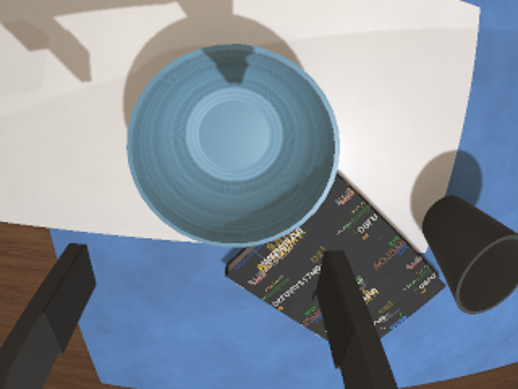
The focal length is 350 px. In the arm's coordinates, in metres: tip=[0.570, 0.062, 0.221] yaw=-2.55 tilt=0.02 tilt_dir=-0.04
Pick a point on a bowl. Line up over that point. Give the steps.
Bowl: at (233, 145)
Spot straight below the gripper: (223, 147)
Gap right in the picture ~ 0.007 m
Gap up in the picture ~ 0.002 m
Picture right, in the arm's axes = (cos(yaw), sin(yaw)) = (cos(-2.55), sin(-2.55)) = (-0.830, -0.558)
Picture up, in the arm's axes = (-sin(yaw), cos(yaw)) = (0.558, -0.830)
Move = gap right * picture right + gap up * picture up = 0.007 * (-0.830, -0.558) + 0.002 * (0.558, -0.830) = (-0.005, -0.006) m
Target = tip + move = (0.570, 0.062) + (-0.005, -0.006) = (0.565, 0.056) m
Distance to move = sqrt((-0.005)**2 + (-0.006)**2) = 0.008 m
Lined up before moving (within 0.02 m)? 0.008 < 0.02, so yes
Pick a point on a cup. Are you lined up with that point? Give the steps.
Cup: at (463, 242)
Spot straight below the gripper: (223, 147)
Gap right in the picture ~ 0.165 m
Gap up in the picture ~ -0.039 m
Picture right, in the arm's axes = (cos(yaw), sin(yaw)) = (cos(-2.55), sin(-2.55)) = (-0.830, -0.558)
Picture up, in the arm's axes = (-sin(yaw), cos(yaw)) = (0.558, -0.830)
Move = gap right * picture right + gap up * picture up = 0.165 * (-0.830, -0.558) + (-0.039) * (0.558, -0.830) = (-0.159, -0.060) m
Target = tip + move = (0.570, 0.062) + (-0.159, -0.060) = (0.411, 0.002) m
Distance to move = sqrt((-0.159)**2 + (-0.060)**2) = 0.170 m
Lined up (within 0.02 m)? 0.170 >= 0.02, so no
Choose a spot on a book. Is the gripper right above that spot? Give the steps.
Book: at (368, 253)
Spot straight below the gripper: (223, 147)
Gap right in the picture ~ 0.115 m
Gap up in the picture ~ -0.078 m
Picture right, in the arm's axes = (cos(yaw), sin(yaw)) = (cos(-2.55), sin(-2.55)) = (-0.830, -0.558)
Picture up, in the arm's axes = (-sin(yaw), cos(yaw)) = (0.558, -0.830)
Move = gap right * picture right + gap up * picture up = 0.115 * (-0.830, -0.558) + (-0.078) * (0.558, -0.830) = (-0.139, 0.001) m
Target = tip + move = (0.570, 0.062) + (-0.139, 0.001) = (0.431, 0.063) m
Distance to move = sqrt((-0.139)**2 + 0.001**2) = 0.139 m
Lined up (within 0.02 m)? 0.139 >= 0.02, so no
